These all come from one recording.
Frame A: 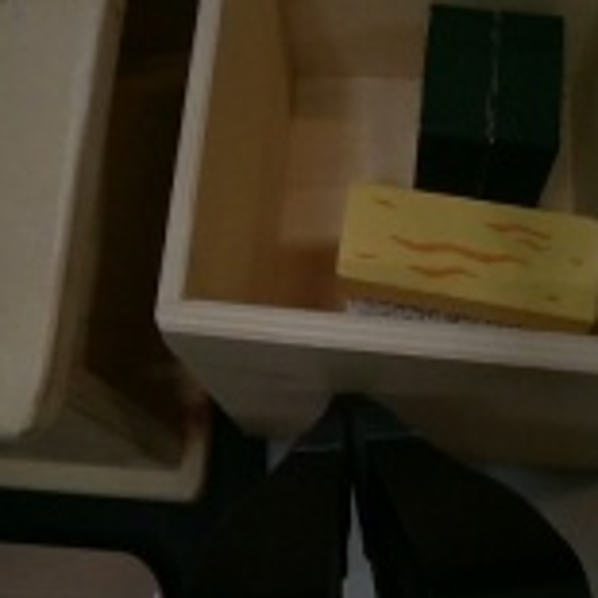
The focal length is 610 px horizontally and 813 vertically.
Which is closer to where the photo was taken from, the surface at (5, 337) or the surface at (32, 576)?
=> the surface at (5, 337)
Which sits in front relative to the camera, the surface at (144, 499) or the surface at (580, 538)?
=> the surface at (580, 538)
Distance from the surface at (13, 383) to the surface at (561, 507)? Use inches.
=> 6.4 inches
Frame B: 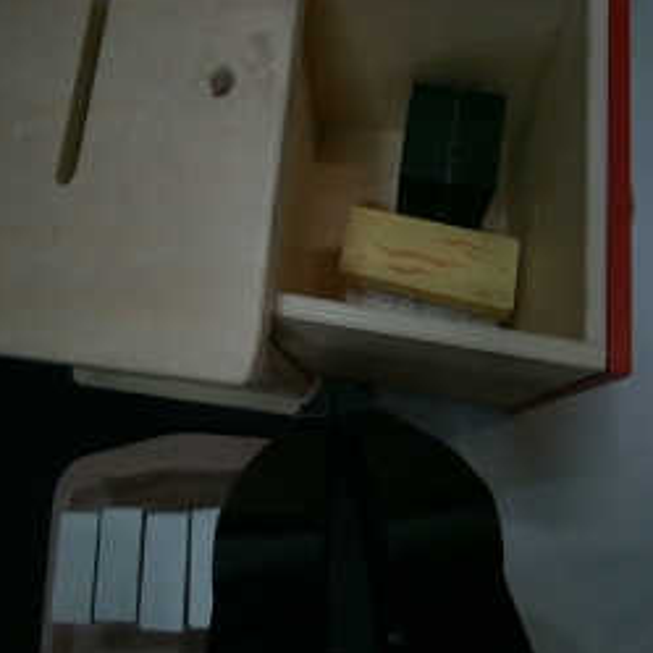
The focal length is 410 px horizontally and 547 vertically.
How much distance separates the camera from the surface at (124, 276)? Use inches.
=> 5.4 inches
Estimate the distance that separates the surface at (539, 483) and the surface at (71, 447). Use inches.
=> 10.3 inches
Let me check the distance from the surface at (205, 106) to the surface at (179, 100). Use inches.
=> 0.4 inches
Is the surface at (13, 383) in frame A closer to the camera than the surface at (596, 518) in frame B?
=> yep
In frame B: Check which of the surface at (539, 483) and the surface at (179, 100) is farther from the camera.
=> the surface at (539, 483)
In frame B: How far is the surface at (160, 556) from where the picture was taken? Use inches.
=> 7.4 inches
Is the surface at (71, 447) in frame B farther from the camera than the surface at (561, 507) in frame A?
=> yep
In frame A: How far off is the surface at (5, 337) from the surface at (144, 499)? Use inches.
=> 4.3 inches
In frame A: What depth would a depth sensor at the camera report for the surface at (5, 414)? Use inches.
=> 4.5 inches
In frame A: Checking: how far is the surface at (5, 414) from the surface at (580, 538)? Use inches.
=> 6.6 inches
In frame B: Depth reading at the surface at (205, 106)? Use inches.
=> 5.6 inches
